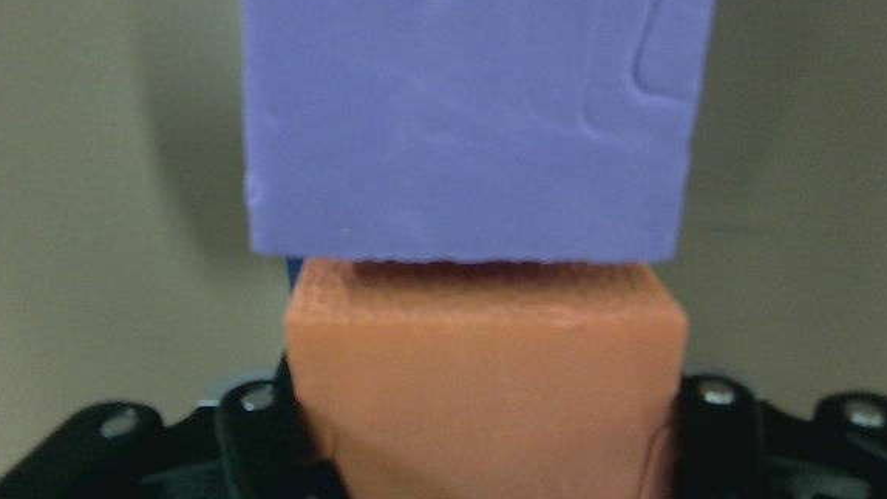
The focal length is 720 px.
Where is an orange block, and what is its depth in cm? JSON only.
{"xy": [485, 385], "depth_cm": 10.5}
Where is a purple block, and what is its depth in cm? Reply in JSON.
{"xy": [472, 16], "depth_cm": 8.7}
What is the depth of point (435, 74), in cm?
8.9
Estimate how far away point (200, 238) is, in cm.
16.3
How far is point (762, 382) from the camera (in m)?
0.17
